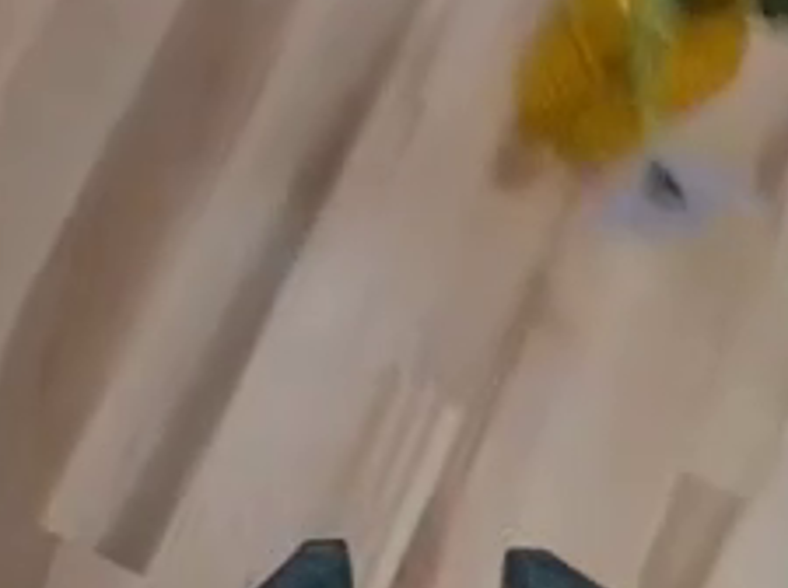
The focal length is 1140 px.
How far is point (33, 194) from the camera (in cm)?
43.8
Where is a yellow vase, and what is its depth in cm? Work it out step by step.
Position in the image: (583, 106)
Opposite edges: (547, 18), (706, 98)
Span in pixels = √((706 - 547)² + (98 - 18)²) = 178 px
Real span ≈ 7.1 cm
Depth = focal length · real span / span in pixels = 1140 · 7.1 / 178 = 45.5 cm
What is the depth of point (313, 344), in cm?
45.1
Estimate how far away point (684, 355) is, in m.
0.48
